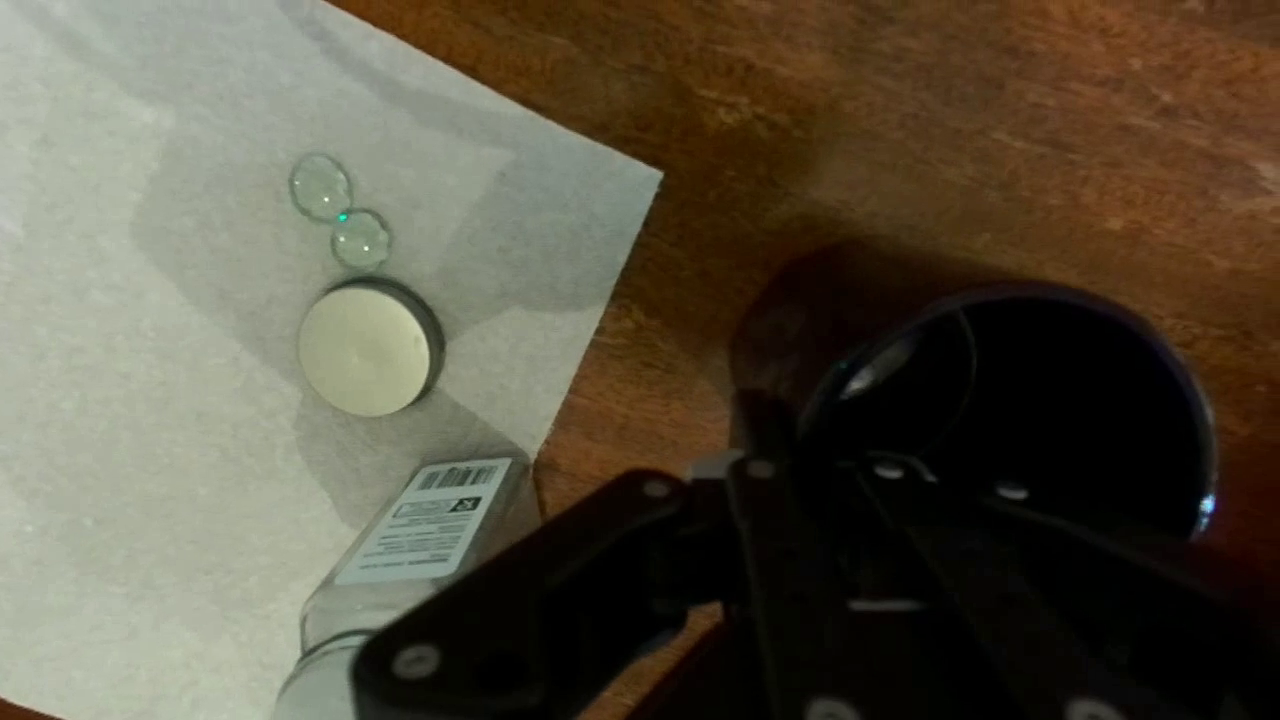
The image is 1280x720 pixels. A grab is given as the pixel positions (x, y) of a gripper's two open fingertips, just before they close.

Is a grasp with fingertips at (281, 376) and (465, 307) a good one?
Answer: Yes

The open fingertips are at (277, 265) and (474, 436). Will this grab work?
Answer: No

